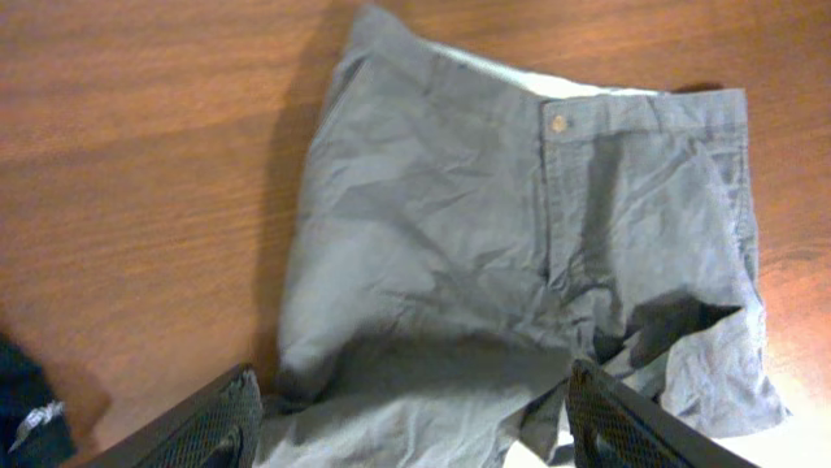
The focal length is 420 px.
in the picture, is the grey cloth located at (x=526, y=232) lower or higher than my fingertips The grey cloth located at (x=526, y=232) is higher in the picture.
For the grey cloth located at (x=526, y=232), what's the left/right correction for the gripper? Approximately 10.2 cm right.
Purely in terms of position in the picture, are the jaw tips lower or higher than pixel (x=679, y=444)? In the picture, the jaw tips appear higher than pixel (x=679, y=444).
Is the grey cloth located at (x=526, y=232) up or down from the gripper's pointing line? Move the gripper down.
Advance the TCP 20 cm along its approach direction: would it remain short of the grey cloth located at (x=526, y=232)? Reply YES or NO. YES
